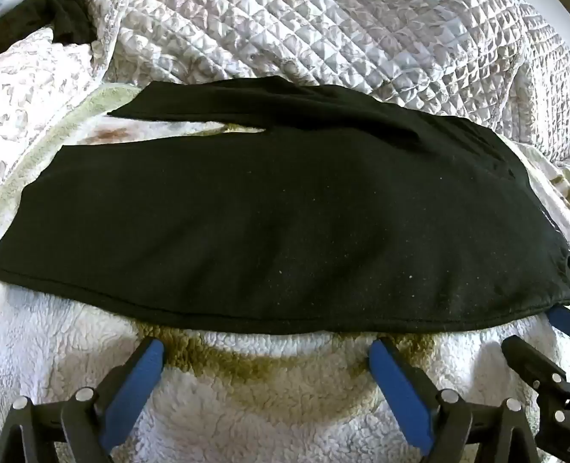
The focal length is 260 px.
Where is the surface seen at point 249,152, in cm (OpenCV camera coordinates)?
(-2.7, -6.3, 20.1)

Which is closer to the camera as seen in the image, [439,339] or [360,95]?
[439,339]

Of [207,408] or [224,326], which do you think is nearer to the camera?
[207,408]

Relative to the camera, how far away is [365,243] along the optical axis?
0.455 ft

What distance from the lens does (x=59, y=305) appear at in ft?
0.309

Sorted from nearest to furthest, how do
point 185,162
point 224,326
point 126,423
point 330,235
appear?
1. point 126,423
2. point 224,326
3. point 330,235
4. point 185,162

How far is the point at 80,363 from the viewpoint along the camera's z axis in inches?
3.09

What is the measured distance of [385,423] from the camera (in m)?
0.080

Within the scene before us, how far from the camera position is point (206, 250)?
0.129 metres

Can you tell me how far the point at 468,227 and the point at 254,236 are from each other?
16.1 centimetres

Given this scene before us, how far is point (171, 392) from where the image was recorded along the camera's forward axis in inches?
3.24

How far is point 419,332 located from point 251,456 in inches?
3.67

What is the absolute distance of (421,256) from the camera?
0.136m

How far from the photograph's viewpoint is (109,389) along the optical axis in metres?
0.056

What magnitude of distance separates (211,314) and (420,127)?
1.172 ft

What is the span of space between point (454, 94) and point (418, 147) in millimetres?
331

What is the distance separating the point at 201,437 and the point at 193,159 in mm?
181

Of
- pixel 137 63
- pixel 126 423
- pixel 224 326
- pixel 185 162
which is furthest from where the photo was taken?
pixel 137 63

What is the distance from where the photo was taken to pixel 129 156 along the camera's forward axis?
18.2cm

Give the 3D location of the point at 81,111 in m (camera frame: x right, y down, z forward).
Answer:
(-0.263, -0.173, 0.246)

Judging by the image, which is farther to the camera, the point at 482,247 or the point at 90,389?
the point at 482,247

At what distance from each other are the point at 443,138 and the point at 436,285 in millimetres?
279

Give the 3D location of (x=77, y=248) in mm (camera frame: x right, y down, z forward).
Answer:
(-117, 6, 114)
